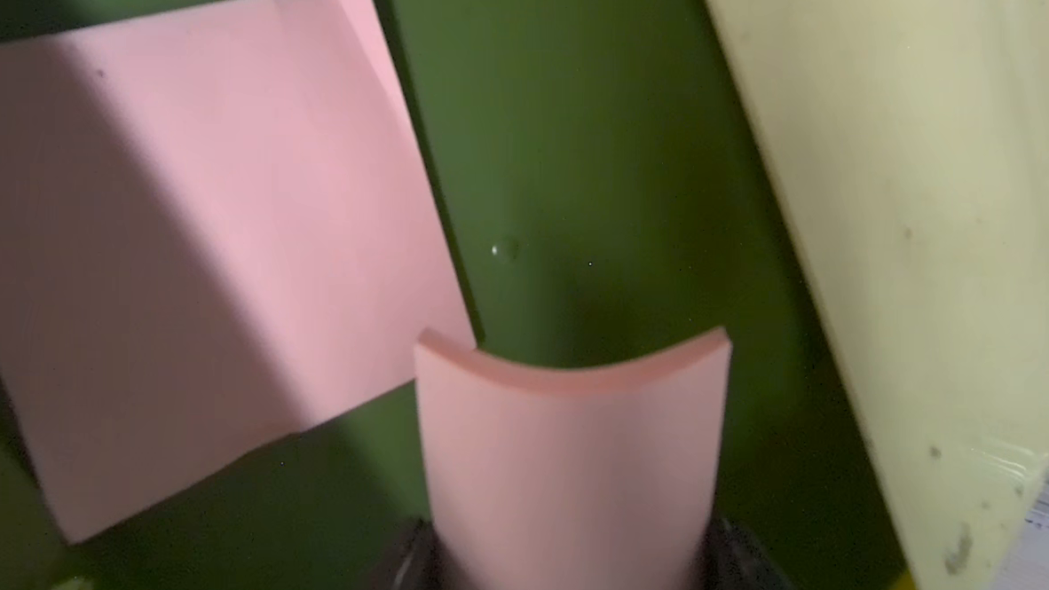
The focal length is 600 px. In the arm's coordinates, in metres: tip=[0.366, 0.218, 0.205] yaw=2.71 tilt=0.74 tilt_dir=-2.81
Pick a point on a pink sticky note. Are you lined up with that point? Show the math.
Pink sticky note: pixel (168, 177)
Spot straight below the gripper: (564, 550)
Offset right in the image ~ -0.055 m
Offset up in the image ~ 0.056 m
Image right, in the arm's axes = (cos(yaw), sin(yaw)) = (cos(2.71), sin(2.71)) = (-0.908, 0.418)
Image up, in the arm's axes = (-sin(yaw), cos(yaw)) = (-0.418, -0.908)
Move = offset right * image right + offset up * image up = -0.055 * (-0.908, 0.418) + 0.056 * (-0.418, -0.908) = (0.027, -0.074) m
Target = tip + move = (0.366, 0.218) + (0.027, -0.074) = (0.393, 0.144) m
Distance to move = sqrt(0.027**2 + (-0.074)**2) = 0.079 m
Lined up (within 0.02 m)? 0.079 >= 0.02, so no
